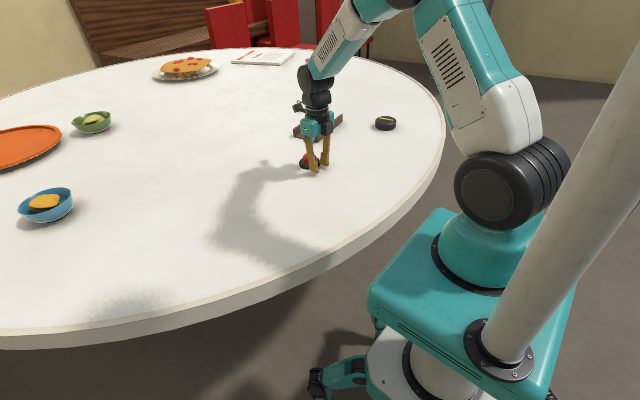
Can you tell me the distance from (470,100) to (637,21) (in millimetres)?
4366

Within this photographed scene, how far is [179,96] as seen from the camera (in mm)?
1559

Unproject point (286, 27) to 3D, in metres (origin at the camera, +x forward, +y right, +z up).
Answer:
(3.156, -0.337, 1.735)

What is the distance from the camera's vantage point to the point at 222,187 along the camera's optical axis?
936 millimetres

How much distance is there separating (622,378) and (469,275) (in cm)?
122.4

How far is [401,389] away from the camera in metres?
0.795

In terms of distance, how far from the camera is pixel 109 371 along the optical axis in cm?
126.2

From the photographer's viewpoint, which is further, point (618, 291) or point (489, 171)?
point (618, 291)

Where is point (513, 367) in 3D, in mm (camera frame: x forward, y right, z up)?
(419, 258, -224)

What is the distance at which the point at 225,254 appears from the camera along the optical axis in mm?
726

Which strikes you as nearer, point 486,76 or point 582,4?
point 486,76

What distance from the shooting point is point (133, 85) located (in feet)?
5.650

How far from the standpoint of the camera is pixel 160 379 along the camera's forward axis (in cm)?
123.0

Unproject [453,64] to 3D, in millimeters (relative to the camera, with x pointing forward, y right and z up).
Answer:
(435, 185, 188)

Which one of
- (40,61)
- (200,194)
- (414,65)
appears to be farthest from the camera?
(414,65)

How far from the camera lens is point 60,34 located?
2.872 m

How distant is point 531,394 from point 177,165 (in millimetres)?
1049

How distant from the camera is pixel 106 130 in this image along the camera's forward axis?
1280 millimetres

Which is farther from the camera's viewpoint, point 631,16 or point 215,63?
point 631,16

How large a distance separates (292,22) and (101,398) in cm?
331.7

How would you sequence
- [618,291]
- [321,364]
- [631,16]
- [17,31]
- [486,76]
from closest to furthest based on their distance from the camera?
[486,76] < [321,364] < [618,291] < [17,31] < [631,16]

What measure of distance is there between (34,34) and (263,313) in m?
3.220

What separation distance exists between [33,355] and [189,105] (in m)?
1.258
